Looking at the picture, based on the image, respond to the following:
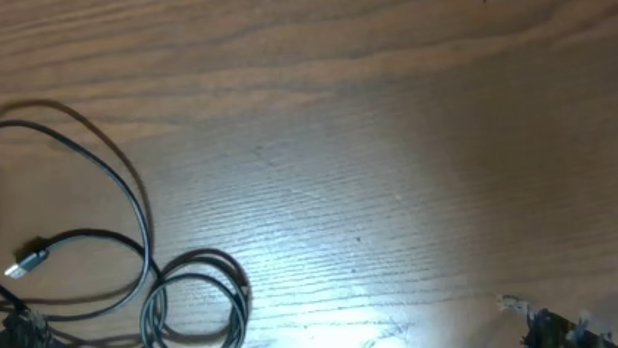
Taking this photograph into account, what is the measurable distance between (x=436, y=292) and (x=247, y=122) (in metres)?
0.187

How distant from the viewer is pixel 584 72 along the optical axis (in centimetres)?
31.7

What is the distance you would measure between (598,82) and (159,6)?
288 mm

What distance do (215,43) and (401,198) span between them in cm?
16.6

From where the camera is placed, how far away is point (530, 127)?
32.6 centimetres

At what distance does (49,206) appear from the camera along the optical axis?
0.346 m

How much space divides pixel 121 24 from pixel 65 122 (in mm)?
82

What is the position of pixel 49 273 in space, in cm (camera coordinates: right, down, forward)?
(-20.6, 7.9, 36.0)

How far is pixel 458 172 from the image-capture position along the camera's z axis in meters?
0.335

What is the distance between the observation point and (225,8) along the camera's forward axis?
1.015 feet

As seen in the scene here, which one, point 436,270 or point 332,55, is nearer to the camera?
point 332,55

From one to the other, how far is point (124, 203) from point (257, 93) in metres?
0.129

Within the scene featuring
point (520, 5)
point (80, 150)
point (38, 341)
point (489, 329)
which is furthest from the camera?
point (489, 329)

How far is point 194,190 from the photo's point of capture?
341mm

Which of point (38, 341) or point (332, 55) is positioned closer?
point (38, 341)

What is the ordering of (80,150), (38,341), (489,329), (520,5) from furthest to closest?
(489,329), (80,150), (520,5), (38,341)

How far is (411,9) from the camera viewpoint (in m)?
0.309

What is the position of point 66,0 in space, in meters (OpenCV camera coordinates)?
(-0.162, -0.116, 0.309)

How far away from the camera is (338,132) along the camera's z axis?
12.95 inches

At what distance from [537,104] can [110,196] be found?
0.303m

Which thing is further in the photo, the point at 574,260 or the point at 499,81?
the point at 574,260

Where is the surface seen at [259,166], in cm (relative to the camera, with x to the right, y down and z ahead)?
(-3.6, -0.5, 33.6)

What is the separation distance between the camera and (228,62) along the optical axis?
12.52 inches
